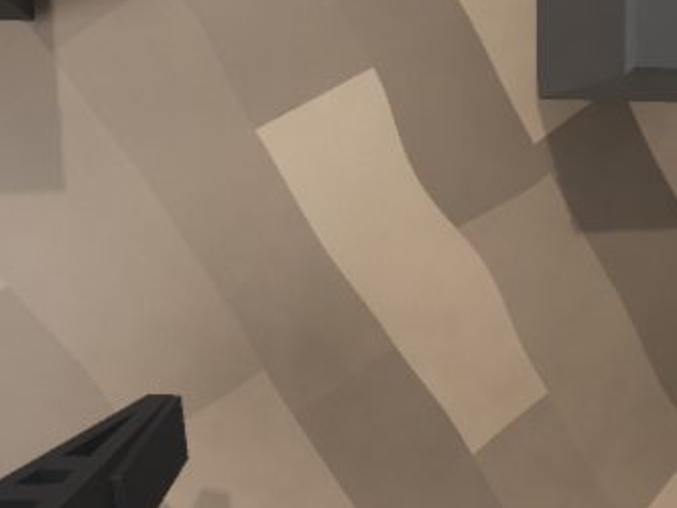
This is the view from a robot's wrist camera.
From where the picture was taken, the point at (145, 167) is about 14.9 centimetres away.
The camera depth at the point at (442, 330) is 16.2 centimetres.
The point at (145, 167) and the point at (641, 15) sit about 10.8 centimetres from each other.
Measured from the camera, the point at (204, 98) is 14.8 centimetres away.
Of the point at (641, 15) and the point at (490, 454), the shallower in depth is the point at (641, 15).
The point at (513, 194) is at a depth of 16.0 centimetres.
The z-distance from the camera to the point at (322, 252) is 15.6 centimetres.
